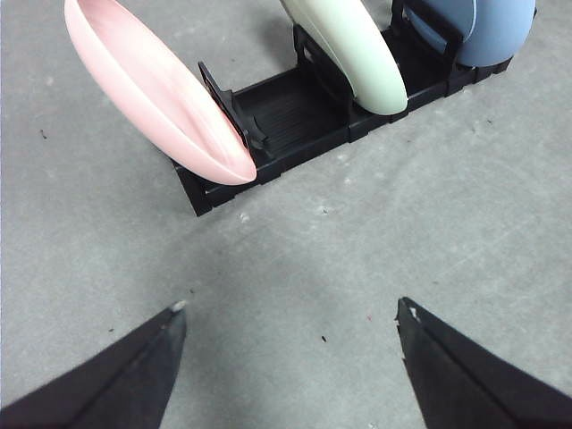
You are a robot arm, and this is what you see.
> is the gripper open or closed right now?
open
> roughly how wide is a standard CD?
A standard CD is about 12 cm across.
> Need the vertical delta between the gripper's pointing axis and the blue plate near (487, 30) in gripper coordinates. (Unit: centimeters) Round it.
10 centimeters up
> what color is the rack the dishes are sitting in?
black
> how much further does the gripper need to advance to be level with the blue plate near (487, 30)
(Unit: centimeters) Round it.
About 32 centimeters
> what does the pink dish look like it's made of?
It looks like smooth plastic.
